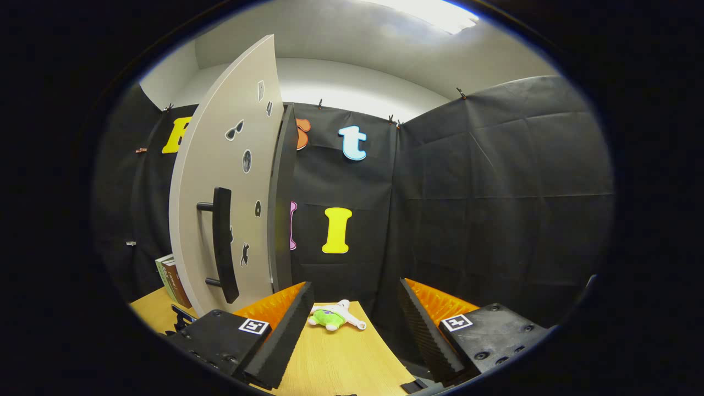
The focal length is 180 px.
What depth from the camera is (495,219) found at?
1.703 ft

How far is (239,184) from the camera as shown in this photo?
245mm

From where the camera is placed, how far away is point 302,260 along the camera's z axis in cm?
97.0

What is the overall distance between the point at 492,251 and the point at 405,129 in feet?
3.491

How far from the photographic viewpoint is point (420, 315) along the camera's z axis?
3.15 inches

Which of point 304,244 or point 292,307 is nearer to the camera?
point 292,307

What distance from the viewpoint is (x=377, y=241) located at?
1.146 m

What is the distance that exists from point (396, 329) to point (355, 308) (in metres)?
0.438

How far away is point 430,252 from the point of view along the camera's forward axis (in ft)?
2.631

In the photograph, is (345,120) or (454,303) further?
(345,120)

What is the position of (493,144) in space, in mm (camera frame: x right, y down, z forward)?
(599, -279, 538)

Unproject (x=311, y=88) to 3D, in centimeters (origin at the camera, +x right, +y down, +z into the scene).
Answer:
(-33.1, -103.4, 111.3)

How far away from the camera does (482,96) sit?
21.54 inches

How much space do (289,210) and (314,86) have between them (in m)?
1.200

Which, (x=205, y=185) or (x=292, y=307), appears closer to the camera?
(x=292, y=307)

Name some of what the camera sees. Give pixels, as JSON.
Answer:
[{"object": "black bar handle", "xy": [223, 241]}]

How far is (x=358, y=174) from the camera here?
1123 mm

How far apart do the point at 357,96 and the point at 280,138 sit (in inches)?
47.34
